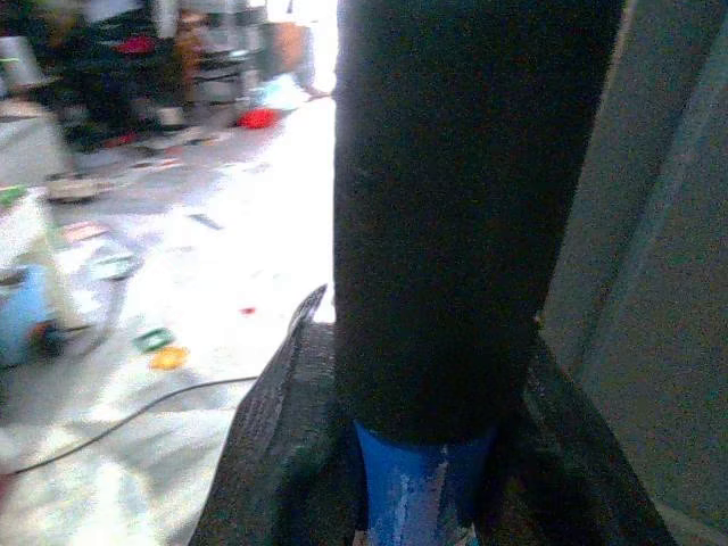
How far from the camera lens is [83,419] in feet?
3.420

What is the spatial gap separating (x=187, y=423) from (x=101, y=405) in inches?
8.45

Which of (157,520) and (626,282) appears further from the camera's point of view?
(157,520)

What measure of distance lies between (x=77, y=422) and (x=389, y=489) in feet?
3.948

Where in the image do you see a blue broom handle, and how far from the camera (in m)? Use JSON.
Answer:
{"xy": [422, 496], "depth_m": 0.062}

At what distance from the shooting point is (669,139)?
488mm

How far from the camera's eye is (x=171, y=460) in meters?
0.966

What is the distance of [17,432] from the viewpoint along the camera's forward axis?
3.305 feet

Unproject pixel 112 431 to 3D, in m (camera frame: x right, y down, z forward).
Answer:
(-0.547, 0.364, 1.018)

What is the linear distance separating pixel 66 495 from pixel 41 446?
147 mm

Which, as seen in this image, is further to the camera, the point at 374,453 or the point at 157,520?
the point at 157,520

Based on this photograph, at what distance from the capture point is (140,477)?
93.4cm

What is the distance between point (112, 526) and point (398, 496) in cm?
102.4

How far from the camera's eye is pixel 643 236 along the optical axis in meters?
0.547

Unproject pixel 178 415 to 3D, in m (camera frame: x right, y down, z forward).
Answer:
(-0.418, 0.342, 1.058)

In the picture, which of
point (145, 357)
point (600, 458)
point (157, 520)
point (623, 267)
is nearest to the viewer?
point (600, 458)

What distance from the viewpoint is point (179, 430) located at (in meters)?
1.027

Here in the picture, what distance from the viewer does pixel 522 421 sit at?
61mm
